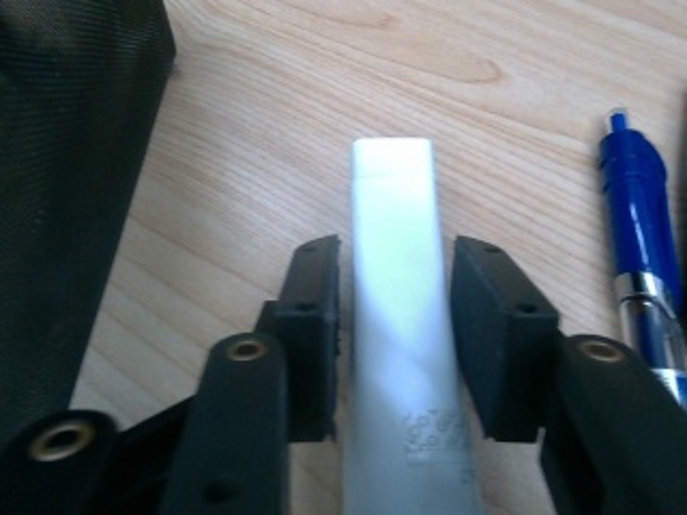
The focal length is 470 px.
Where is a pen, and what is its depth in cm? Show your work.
Location: (649, 284)
Edges: (615, 266), (674, 259)
Size in the image = √((674 - 615)² + (266 - 259)²) = 59 px
True size ≈ 1.3 cm
Depth = focal length · true size / size in the image = 470 · 1.3 / 59 = 10.4 cm
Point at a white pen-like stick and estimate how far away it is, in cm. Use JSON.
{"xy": [408, 460], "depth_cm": 7.3}
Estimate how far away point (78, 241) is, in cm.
10.4
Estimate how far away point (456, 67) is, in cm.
15.0
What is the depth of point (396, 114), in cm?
14.0
